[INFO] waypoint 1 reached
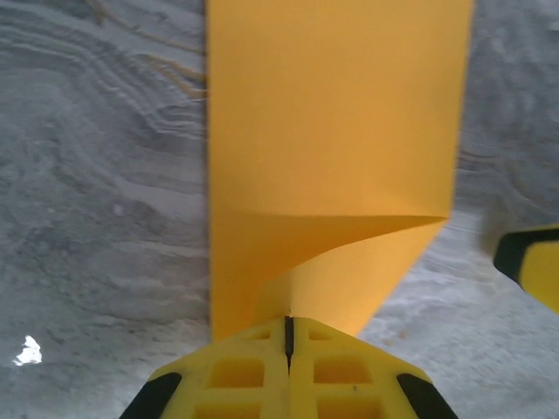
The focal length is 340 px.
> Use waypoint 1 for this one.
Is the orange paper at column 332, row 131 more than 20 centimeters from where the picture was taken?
no
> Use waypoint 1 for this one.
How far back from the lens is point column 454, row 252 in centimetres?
Looks like 14.3 centimeters.
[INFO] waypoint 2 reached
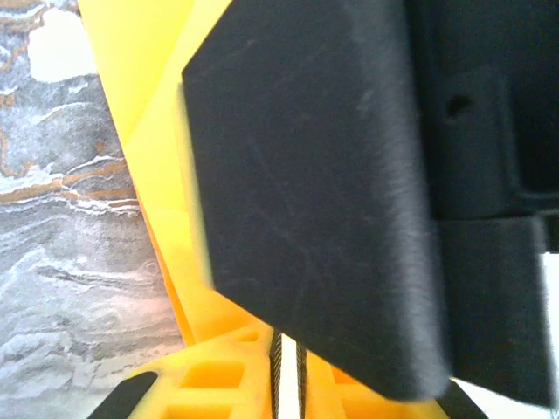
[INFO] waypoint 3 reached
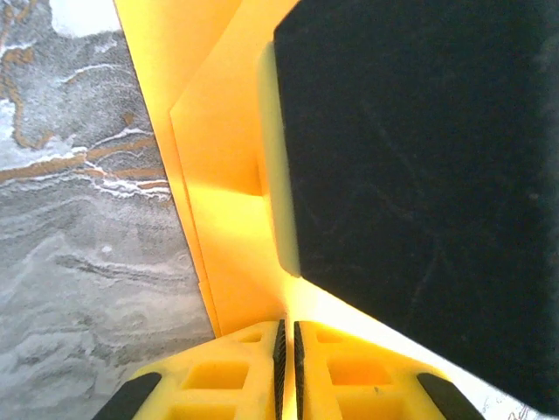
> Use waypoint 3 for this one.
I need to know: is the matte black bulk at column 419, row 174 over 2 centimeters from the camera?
yes
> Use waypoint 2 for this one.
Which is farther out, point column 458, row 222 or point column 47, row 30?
Point column 47, row 30 sits farther back.
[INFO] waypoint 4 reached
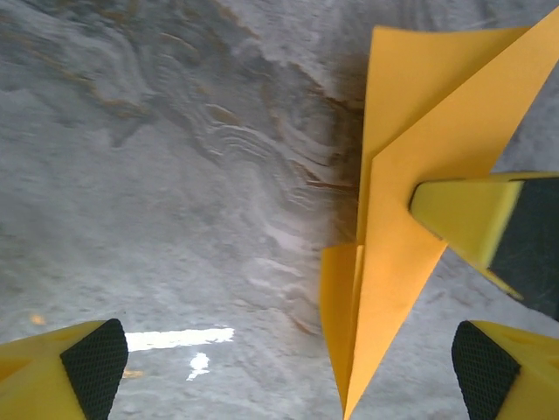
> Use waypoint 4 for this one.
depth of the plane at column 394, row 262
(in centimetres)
About 15.5 centimeters from the camera.
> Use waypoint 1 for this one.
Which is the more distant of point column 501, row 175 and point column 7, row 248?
Point column 501, row 175 is the more distant one.
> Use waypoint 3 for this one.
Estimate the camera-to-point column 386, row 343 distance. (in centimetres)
Maybe 12.1 centimeters.
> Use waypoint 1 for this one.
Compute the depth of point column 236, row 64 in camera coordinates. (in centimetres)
The depth is 9.5 centimeters.
